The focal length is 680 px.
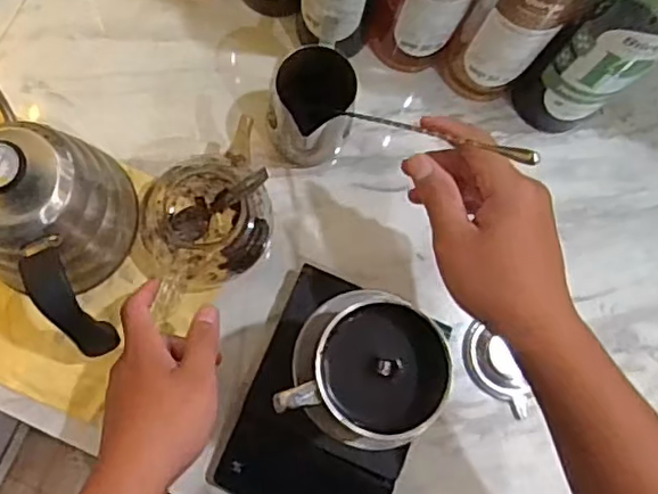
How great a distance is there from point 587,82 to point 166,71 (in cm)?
35.9

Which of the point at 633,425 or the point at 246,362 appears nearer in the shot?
the point at 633,425

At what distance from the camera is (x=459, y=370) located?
0.586 meters

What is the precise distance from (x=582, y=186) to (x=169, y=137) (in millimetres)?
374

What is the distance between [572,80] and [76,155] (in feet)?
1.264

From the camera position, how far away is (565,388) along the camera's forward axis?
1.286ft

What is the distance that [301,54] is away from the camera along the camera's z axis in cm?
51.5

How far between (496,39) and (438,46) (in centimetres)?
6.7

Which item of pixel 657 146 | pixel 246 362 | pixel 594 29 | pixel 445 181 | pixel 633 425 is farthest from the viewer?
pixel 657 146

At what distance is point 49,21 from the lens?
601 millimetres

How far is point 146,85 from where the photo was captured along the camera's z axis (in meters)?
0.602

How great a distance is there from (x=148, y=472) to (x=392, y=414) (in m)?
0.146

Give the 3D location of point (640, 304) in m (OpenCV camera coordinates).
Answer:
(0.265, 0.047, 0.614)

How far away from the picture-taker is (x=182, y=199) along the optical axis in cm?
57.5

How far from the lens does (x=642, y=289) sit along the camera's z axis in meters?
0.617

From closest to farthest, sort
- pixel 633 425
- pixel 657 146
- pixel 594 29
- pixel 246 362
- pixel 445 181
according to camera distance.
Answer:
1. pixel 633 425
2. pixel 445 181
3. pixel 594 29
4. pixel 246 362
5. pixel 657 146

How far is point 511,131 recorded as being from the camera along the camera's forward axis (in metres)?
0.629

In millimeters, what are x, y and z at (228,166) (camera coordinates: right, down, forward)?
(-87, -69, 568)

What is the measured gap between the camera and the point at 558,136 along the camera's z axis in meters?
0.638

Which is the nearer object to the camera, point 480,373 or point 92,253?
point 92,253

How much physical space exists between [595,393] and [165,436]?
0.245 metres

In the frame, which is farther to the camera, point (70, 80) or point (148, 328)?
point (70, 80)

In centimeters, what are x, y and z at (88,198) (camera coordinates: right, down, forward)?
(-17.8, -3.6, 48.2)
